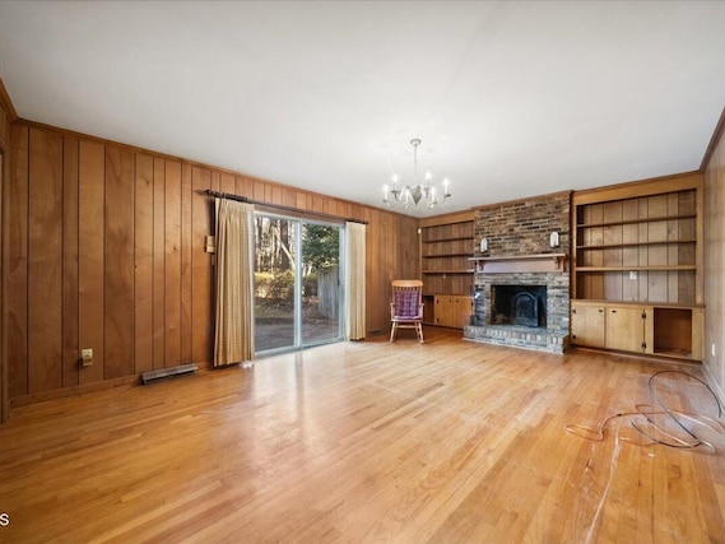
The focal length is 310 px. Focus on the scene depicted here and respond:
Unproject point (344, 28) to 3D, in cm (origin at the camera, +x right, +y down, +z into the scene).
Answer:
(-9, -129, 162)

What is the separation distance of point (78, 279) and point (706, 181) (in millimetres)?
6783

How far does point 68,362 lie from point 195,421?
151 cm

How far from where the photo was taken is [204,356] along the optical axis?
3.68 meters

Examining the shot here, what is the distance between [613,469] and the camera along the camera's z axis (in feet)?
5.56

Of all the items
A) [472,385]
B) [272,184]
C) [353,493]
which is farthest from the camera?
[272,184]

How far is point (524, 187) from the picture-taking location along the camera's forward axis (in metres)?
4.48

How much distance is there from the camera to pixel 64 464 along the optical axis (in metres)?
1.87

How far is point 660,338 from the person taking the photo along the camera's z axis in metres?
4.16

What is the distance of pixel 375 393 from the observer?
2861 millimetres

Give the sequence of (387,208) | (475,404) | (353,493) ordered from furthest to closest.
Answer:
(387,208)
(475,404)
(353,493)

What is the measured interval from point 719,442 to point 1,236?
5356 millimetres

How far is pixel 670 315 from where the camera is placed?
13.4ft

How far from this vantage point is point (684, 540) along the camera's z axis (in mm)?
1222

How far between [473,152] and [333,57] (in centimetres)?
189

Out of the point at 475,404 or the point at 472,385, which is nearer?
the point at 475,404

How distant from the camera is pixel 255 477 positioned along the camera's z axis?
1702 millimetres

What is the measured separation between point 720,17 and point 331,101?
2.20 m

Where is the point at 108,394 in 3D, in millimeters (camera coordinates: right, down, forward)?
(-2340, 1131, 2926)

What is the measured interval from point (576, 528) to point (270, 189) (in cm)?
433

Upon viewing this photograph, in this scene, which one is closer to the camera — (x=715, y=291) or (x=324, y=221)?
(x=715, y=291)

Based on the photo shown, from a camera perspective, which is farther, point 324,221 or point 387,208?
point 387,208

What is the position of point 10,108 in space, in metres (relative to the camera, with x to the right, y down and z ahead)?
(-2.73, -1.27, 2.49)
